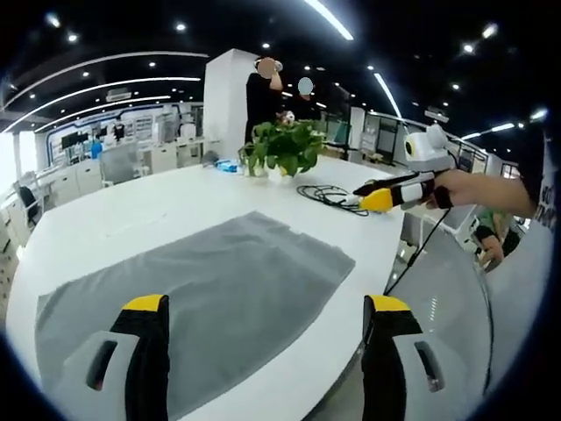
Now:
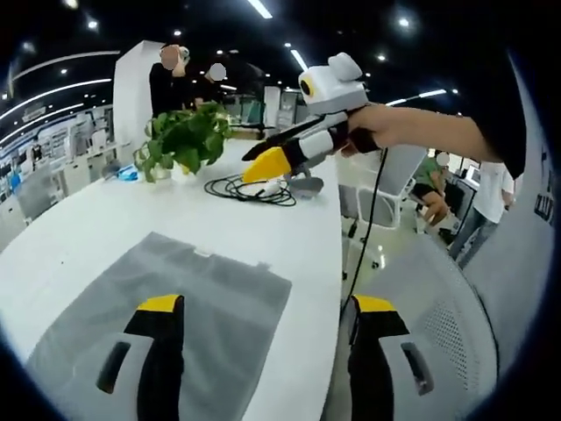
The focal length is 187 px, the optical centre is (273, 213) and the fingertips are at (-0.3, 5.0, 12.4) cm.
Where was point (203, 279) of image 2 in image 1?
[294, 246]
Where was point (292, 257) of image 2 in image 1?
[360, 248]
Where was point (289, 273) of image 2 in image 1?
[355, 256]
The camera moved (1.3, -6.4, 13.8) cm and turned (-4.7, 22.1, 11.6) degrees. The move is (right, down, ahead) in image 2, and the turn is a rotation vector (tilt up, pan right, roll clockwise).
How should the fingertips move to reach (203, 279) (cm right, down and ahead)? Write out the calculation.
Match in image 1: (294, 246)
Lens distortion: too large to triangulate
Depth by eye ≈ 28.7 cm
Right of the camera ≈ -11.9 cm
Down from the camera ≈ 11.1 cm
From the fingertips = (right, down, depth) - fingertips = (-11.9, 11.1, 28.7) - (-0.3, 5.0, 12.4) = (-11.6, 6.1, 16.3) cm
Between the fingers? no
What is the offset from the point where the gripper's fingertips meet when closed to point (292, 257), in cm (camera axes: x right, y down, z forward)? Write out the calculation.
Match in image 1: (360, 248)
Lens distortion: small
Corrected for the turn = (360, 248) rotated by (4.7, -22.1, -11.6) degrees = (285, 220)
Shift in y = 220 - 257 = -37 px
Pixels from centre = 220 - 213 = 7 px
Depth = (focal length × move down - pixels from centre × move ahead) / shift = (187 × (-6.4) - 7 × 13.8) / (-37) = (-1196.8 - 96.6) / (-37) = -1293.4 / (-37) = 35.0 cm
Right of the camera = (x - centre x) × depth / focal length = (292 - 273) × 35.0 / 187 = 3.6 cm
Down from the camera = (y - centre y) × depth / focal length = (257 - 213) × 35.0 / 187 = 8.2 cm
From the fingertips = (right, down, depth) - fingertips = (3.6, 8.2, 35.0) - (-0.3, 5.0, 12.4) = (3.9, 3.2, 22.6) cm
Between the fingers? no
